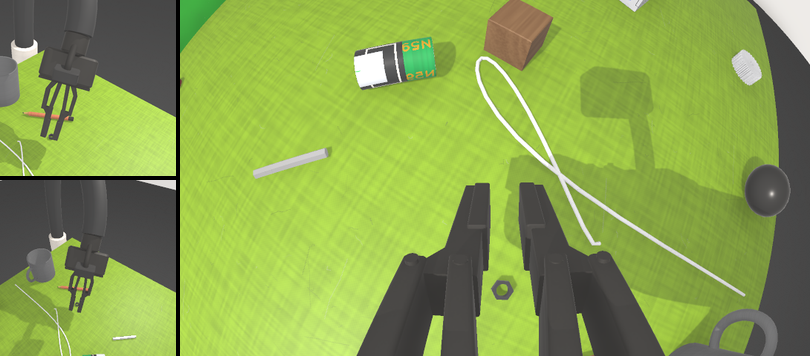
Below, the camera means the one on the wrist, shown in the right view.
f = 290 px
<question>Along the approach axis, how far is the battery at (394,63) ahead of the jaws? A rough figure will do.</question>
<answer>Around 8 cm</answer>
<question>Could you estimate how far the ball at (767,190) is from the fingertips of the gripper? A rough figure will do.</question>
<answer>Around 27 cm</answer>
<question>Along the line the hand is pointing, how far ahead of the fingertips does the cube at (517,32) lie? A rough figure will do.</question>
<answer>Around 10 cm</answer>
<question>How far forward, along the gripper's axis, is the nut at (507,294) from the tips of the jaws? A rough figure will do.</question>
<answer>Around 1 cm</answer>
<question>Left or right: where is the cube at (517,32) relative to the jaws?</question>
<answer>Right</answer>
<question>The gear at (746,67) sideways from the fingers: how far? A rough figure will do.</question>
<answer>Right by 35 cm</answer>
